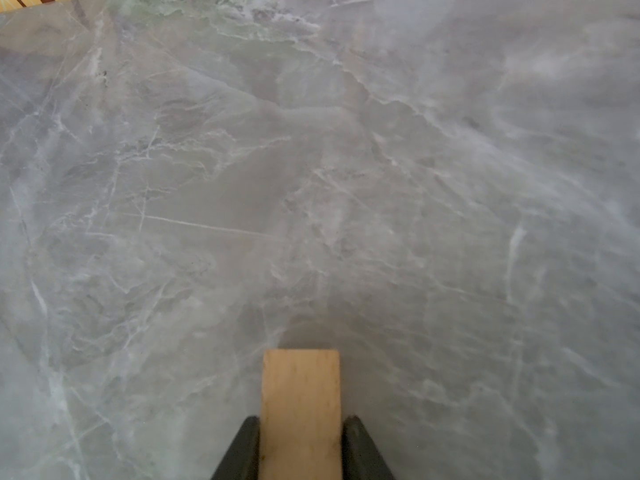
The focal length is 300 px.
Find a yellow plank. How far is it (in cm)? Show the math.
Location: (299, 479)
Endpoints: (260, 440), (340, 440)
Apparent span = 340 - 260 = 80 px
True span ≈ 2.3 cm
Distance from the camera = focal length · true span / apparent span = 300 · 2.3 / 80 = 8.6 cm
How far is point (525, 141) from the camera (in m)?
0.117
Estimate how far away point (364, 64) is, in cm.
14.7
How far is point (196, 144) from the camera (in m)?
0.155
